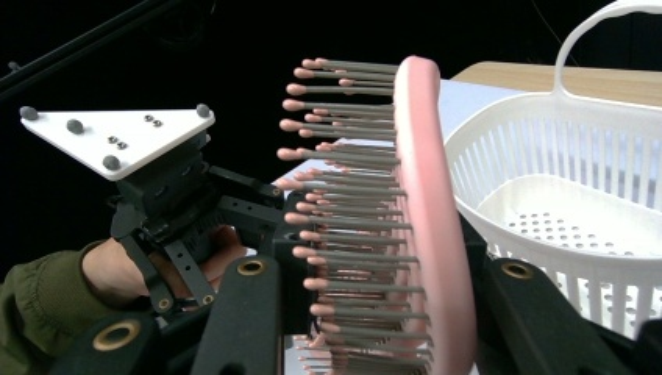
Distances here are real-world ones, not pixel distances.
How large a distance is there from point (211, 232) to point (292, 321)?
16.6 centimetres

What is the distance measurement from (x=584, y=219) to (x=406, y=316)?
25.2 centimetres

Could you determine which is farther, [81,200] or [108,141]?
[81,200]

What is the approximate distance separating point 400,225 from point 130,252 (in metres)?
0.185

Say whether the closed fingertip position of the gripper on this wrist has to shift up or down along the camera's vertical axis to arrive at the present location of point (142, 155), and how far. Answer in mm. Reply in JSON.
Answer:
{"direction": "up", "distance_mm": 23}

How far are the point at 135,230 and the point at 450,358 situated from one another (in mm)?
197

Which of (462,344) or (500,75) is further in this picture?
(500,75)

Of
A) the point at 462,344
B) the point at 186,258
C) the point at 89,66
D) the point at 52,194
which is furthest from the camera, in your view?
the point at 52,194

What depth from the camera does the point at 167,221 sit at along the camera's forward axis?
20.6 centimetres

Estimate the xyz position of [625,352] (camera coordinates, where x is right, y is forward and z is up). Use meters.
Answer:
(0.053, 0.061, -0.030)

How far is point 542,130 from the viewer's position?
0.798 ft

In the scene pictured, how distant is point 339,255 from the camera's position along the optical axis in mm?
73

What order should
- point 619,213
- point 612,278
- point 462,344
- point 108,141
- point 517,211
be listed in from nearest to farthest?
point 462,344 → point 612,278 → point 108,141 → point 619,213 → point 517,211

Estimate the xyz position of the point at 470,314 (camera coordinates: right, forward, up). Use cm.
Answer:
(2.5, 6.1, -2.3)

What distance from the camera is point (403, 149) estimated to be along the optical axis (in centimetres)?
7.1

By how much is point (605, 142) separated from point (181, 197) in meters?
0.269

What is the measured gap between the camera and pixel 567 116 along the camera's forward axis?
22.2cm

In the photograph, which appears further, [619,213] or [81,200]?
[81,200]

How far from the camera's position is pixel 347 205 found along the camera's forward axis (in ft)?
0.268

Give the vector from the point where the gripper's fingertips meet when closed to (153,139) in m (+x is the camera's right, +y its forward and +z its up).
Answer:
(-0.100, 0.063, 0.031)

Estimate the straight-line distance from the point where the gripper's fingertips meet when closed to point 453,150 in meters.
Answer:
0.155

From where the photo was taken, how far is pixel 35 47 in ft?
2.513

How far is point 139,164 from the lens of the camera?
0.170 metres

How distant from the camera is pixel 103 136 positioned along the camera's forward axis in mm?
174

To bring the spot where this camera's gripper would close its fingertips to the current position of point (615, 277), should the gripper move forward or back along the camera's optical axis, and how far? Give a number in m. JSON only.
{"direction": "forward", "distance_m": 0.023}

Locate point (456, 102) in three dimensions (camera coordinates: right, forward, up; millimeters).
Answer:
(178, 477, 120)

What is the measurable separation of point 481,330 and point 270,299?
0.045 metres
